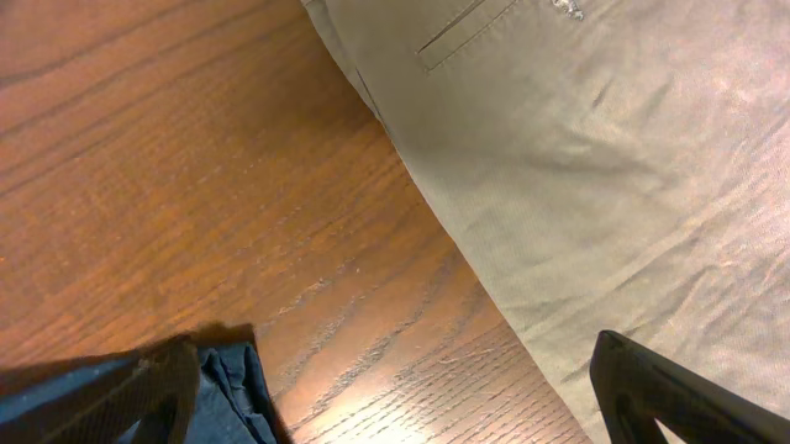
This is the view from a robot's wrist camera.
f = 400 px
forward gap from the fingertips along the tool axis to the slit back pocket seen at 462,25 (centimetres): 14
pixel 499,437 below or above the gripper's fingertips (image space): below
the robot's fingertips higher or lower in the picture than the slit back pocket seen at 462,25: lower
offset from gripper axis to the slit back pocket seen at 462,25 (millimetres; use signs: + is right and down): 33, -77
